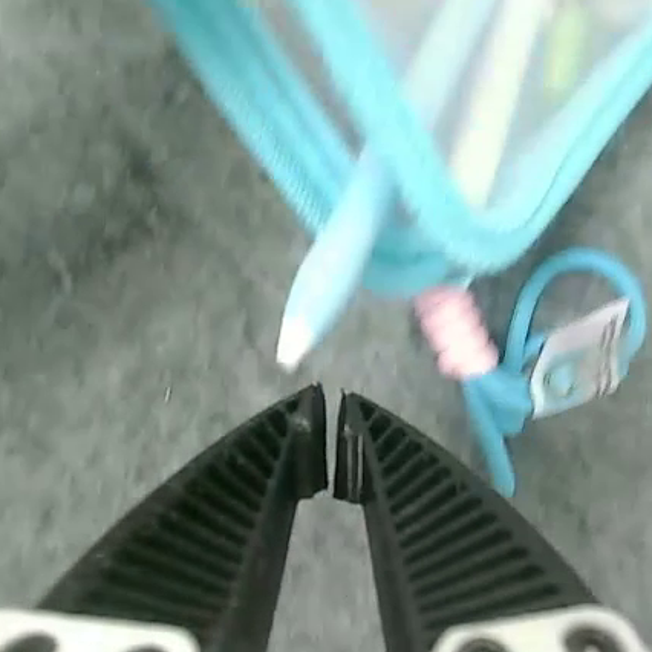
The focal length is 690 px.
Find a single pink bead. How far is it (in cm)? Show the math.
Pixel: (452, 329)
Edges: (428, 343), (483, 320)
Apparent span = sqrt((483 - 428)**2 + (343 - 320)**2) = 60 px
True span ~ 1.9 cm
Depth = focal length * true span / apparent span = 690 * 1.9 / 60 = 21.9 cm
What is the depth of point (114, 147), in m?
0.208
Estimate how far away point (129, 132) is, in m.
0.208
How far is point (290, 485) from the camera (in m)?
0.117
